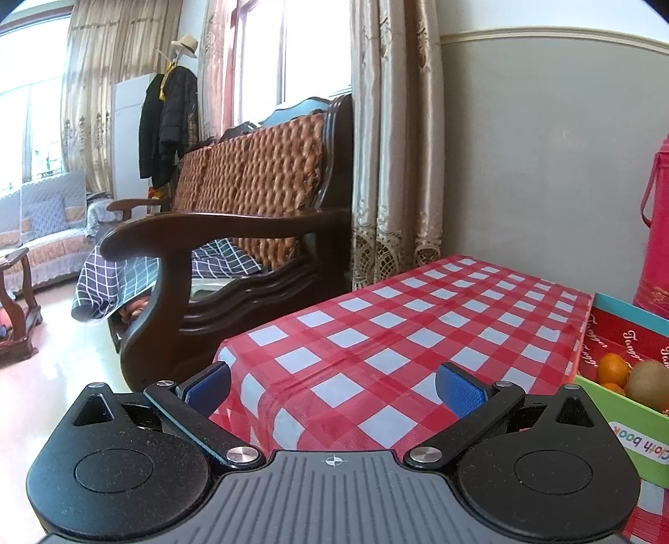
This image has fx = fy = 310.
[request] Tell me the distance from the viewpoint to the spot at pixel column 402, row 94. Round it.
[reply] ~0.55 m.
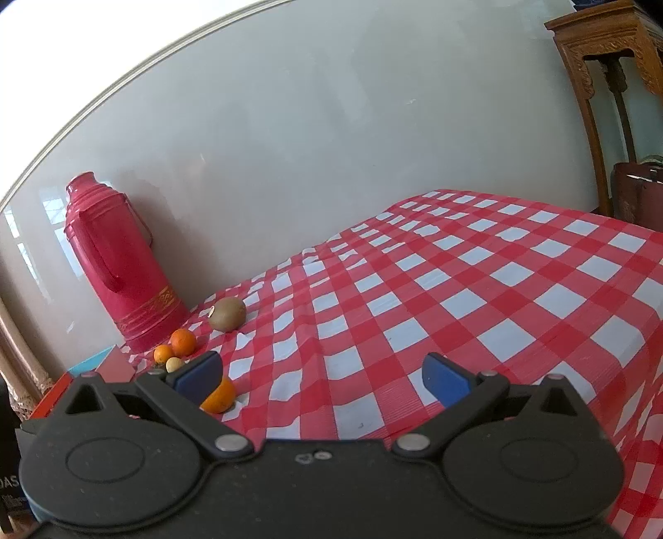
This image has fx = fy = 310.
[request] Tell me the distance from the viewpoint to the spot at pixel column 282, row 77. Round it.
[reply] ~0.52 m.
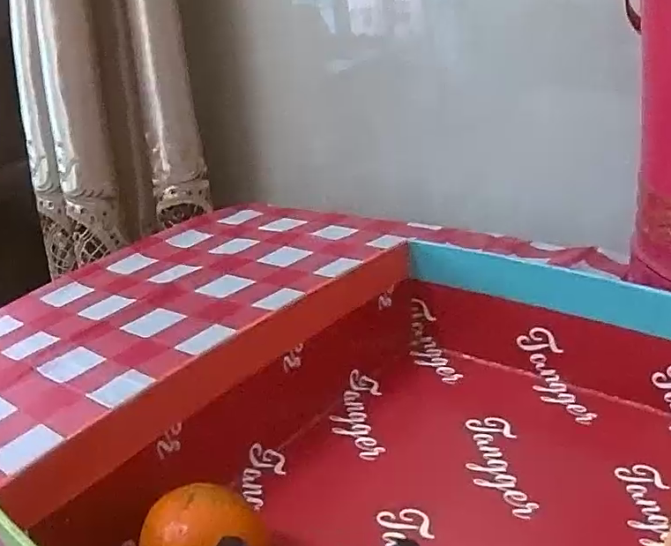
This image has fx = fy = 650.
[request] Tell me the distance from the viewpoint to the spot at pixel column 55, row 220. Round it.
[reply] ~0.67 m.
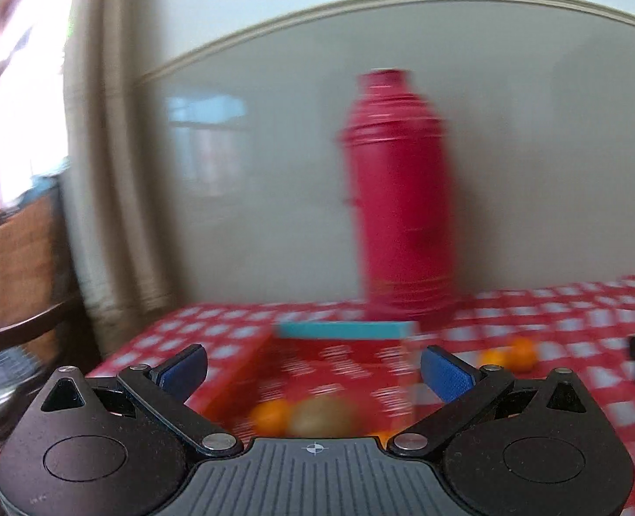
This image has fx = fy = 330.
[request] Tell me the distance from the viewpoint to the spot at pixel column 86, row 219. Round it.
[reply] ~0.56 m.
